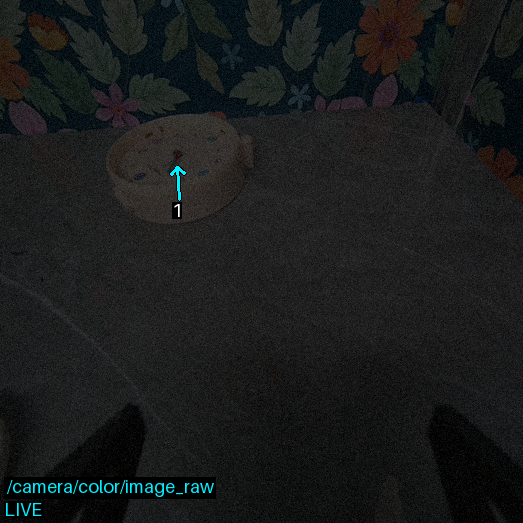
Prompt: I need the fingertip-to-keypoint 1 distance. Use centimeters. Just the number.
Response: 23.9

